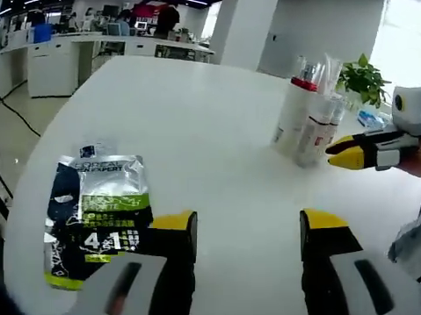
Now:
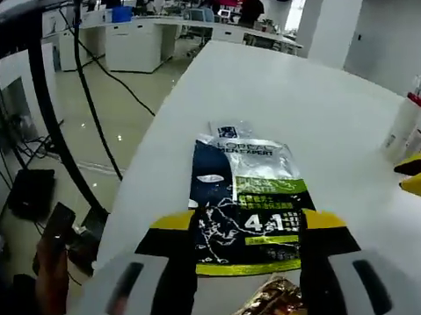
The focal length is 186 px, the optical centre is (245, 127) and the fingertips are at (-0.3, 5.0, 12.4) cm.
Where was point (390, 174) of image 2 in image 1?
[286, 167]
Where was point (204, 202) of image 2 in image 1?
[57, 222]
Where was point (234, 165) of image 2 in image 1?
[82, 184]
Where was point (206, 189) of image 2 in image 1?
[59, 208]
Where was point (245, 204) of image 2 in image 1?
[88, 222]
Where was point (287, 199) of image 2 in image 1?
[130, 216]
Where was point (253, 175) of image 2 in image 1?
[98, 192]
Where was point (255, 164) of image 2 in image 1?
[101, 181]
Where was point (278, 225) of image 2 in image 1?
[115, 244]
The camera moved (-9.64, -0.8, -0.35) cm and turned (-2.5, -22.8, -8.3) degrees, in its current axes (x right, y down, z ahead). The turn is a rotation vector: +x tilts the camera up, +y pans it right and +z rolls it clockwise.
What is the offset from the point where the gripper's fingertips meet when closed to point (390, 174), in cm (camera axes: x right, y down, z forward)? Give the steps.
Same point in image 1: (286, 167)
Lens distortion: too large to triangulate
Depth by eye ≈ 22.7 cm
Right of the camera ≈ 23.7 cm
Down from the camera ≈ 7.7 cm
From the fingertips = (right, down, depth) − fingertips = (23.7, 7.7, 22.7) − (-0.3, 5.0, 12.4) = (24.0, 2.7, 10.3) cm
Between the fingers? no
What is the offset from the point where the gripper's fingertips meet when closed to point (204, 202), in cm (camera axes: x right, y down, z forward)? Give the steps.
Same point in image 1: (57, 222)
Lens distortion: too large to triangulate
Depth by eye ≈ 14.5 cm
Right of the camera ≈ -3.4 cm
Down from the camera ≈ 6.4 cm
From the fingertips = (right, down, depth) − fingertips = (-3.4, 6.4, 14.5) − (-0.3, 5.0, 12.4) = (-3.1, 1.4, 2.1) cm
Between the fingers? no
